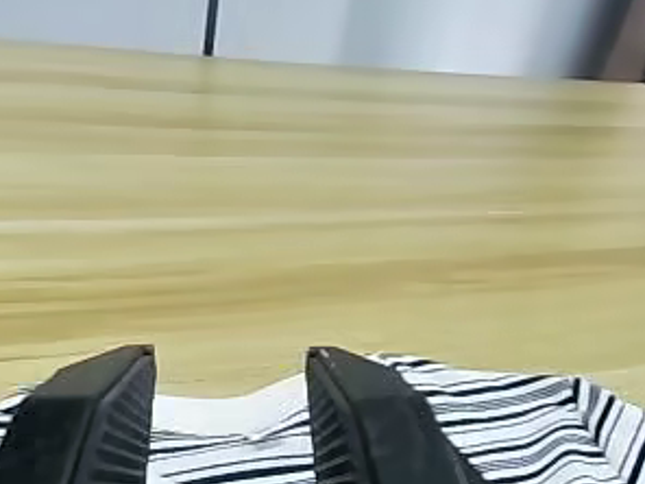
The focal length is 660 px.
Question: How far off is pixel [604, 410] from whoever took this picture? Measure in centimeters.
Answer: 32.2

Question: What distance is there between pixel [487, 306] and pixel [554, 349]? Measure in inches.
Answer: 2.0

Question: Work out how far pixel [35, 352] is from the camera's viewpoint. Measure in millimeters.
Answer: 285

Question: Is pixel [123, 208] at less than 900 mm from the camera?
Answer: yep

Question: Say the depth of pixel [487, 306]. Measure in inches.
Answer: 16.5

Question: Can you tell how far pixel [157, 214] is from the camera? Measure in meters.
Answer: 0.443

